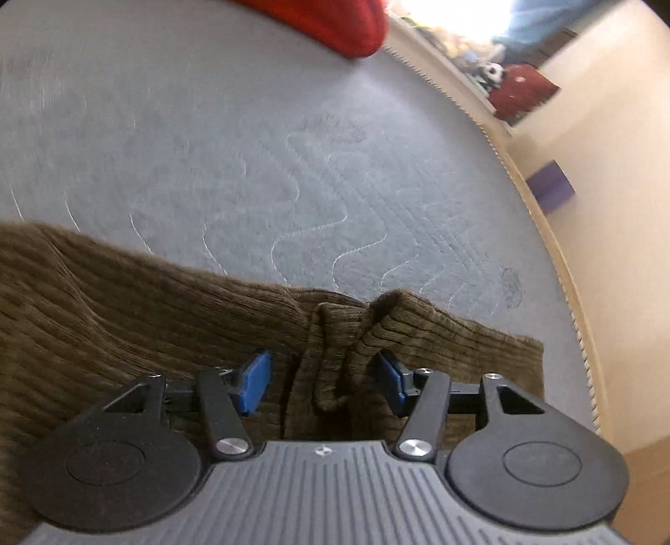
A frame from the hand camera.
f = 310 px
Query: distance from camera to the surface at (x=135, y=203)?
Result: about 18 cm
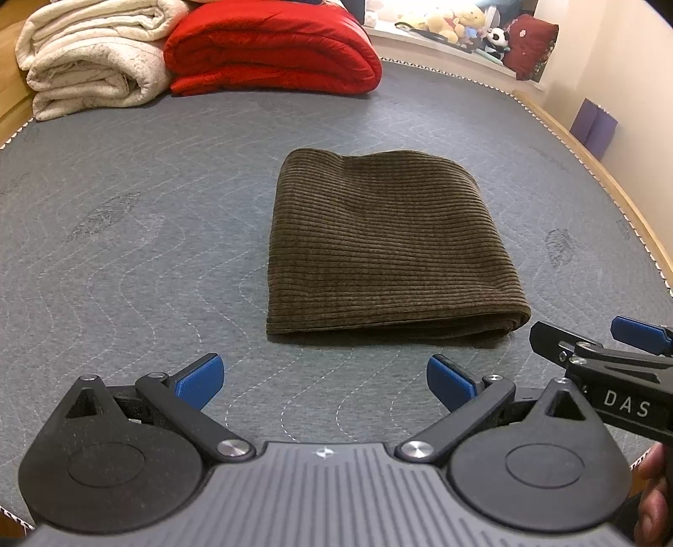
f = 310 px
Query: distance from camera to the surface at (x=101, y=173)?
Result: about 45 cm
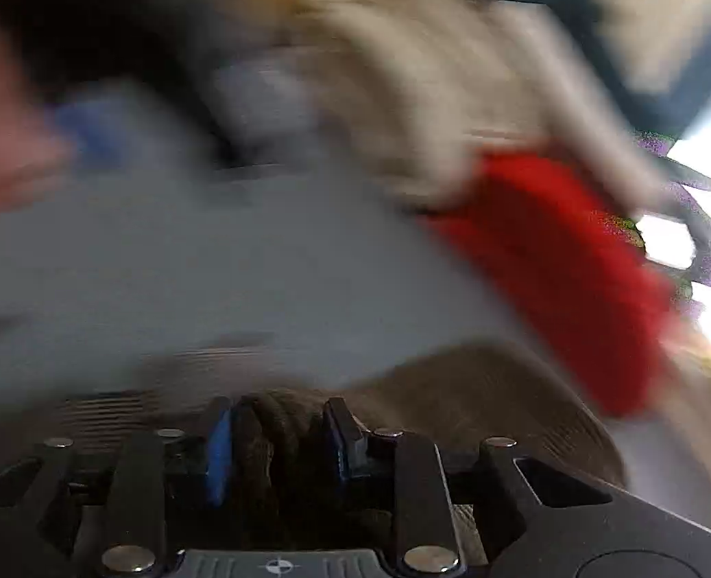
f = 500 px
Query: distance from camera to the surface at (x=38, y=517)?
Result: about 6 cm
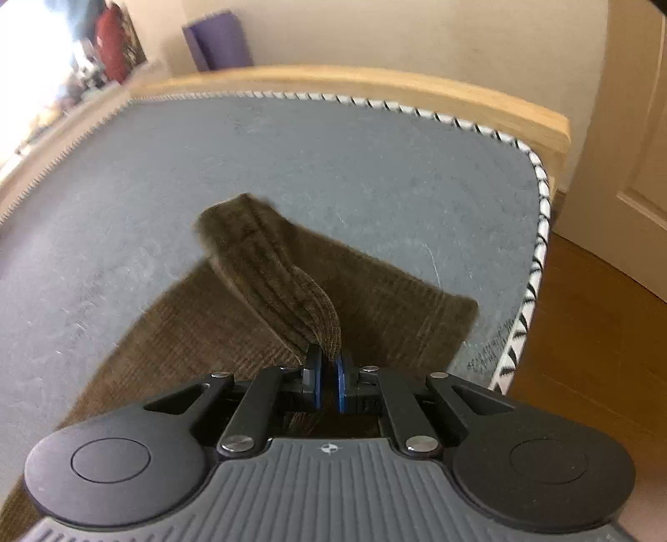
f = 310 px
Query: distance from camera to the surface at (x=432, y=289)?
Result: about 23 cm
